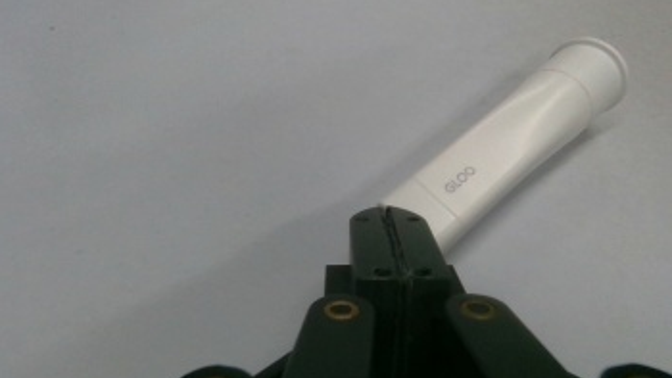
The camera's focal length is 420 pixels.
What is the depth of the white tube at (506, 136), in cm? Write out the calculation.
Actual span ≈ 1.7 cm
Endpoints: (488, 115), (535, 168)
Apparent span = sqrt((535 - 488)^2 + (168 - 115)^2) = 71 px
Depth = focal length * actual span / apparent span = 420 * 1.7 / 71 = 10.1 cm
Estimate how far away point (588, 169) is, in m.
0.139
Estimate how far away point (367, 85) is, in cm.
15.0
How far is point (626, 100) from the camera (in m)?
0.153
